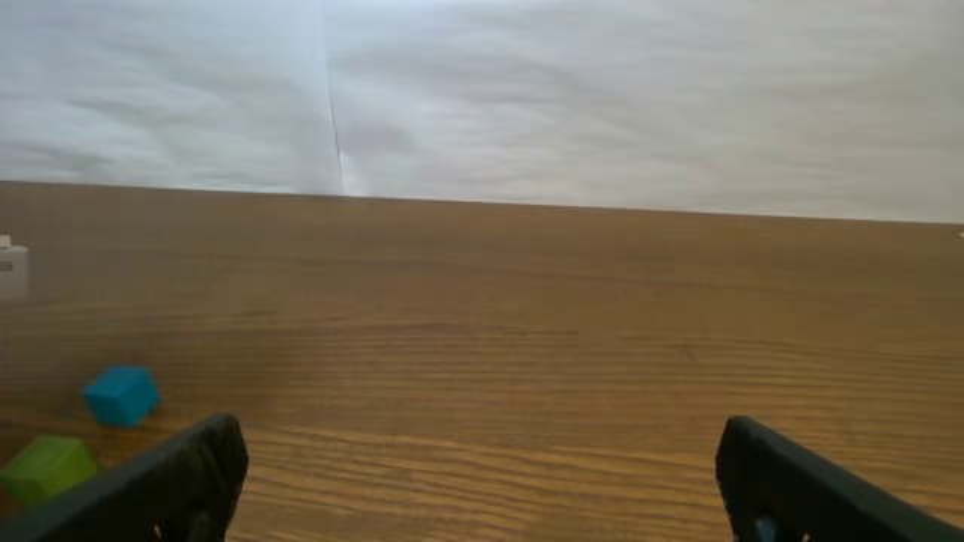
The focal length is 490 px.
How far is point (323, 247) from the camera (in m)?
0.528
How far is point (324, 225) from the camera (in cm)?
57.5
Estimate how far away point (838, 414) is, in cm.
33.4
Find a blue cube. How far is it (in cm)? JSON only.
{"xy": [122, 395], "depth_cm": 30.8}
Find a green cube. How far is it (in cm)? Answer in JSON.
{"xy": [48, 467], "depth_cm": 25.9}
